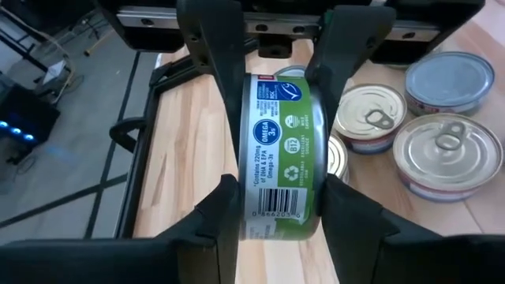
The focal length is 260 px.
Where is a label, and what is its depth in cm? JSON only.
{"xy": [279, 193], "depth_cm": 9.9}
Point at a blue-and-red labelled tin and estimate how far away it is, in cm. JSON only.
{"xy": [372, 107], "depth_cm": 30.8}
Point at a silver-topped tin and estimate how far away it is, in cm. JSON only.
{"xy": [447, 150], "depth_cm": 24.8}
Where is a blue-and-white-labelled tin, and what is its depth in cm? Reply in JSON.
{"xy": [450, 80], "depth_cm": 29.6}
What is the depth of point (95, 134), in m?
2.508
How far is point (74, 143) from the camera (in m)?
2.609
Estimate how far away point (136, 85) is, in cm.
271.3
